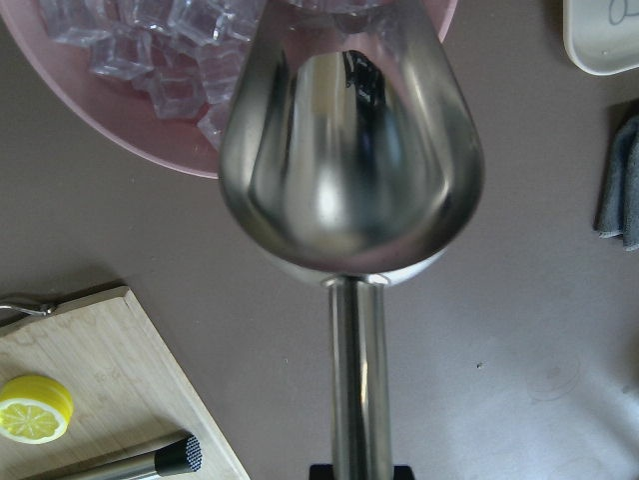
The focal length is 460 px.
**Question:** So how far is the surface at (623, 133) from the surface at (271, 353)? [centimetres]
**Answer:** That's roughly 33.9 cm.

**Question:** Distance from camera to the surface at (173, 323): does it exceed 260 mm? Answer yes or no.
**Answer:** Yes

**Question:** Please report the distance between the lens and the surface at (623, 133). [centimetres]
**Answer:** 34.5 cm.

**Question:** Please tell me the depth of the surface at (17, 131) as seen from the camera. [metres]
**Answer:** Close to 0.304 m.

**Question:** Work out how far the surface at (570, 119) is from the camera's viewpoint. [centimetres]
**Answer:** It's 34.4 cm away.

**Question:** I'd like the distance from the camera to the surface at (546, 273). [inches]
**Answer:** Roughly 16.3 in.

